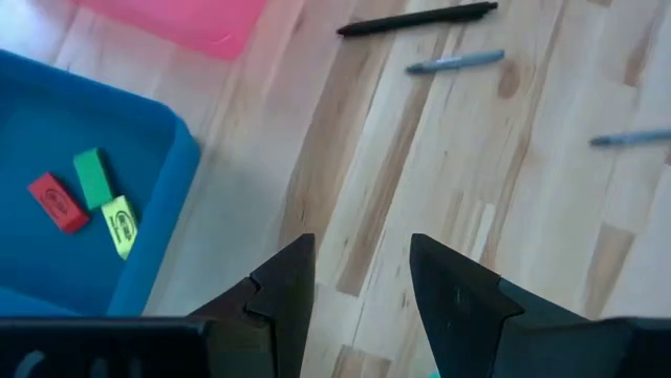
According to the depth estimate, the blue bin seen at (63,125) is 28cm from the camera.
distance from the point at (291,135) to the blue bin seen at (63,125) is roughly 19cm
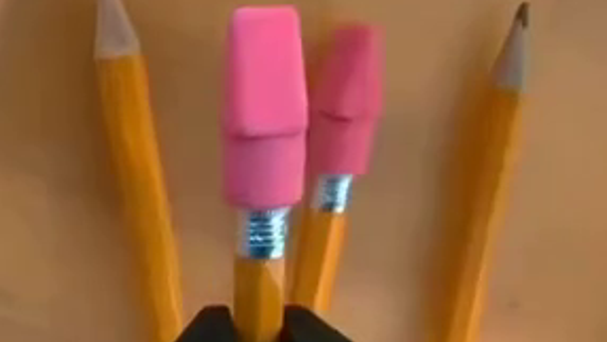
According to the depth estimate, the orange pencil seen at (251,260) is 9cm from the camera.
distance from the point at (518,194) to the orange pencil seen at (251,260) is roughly 8cm
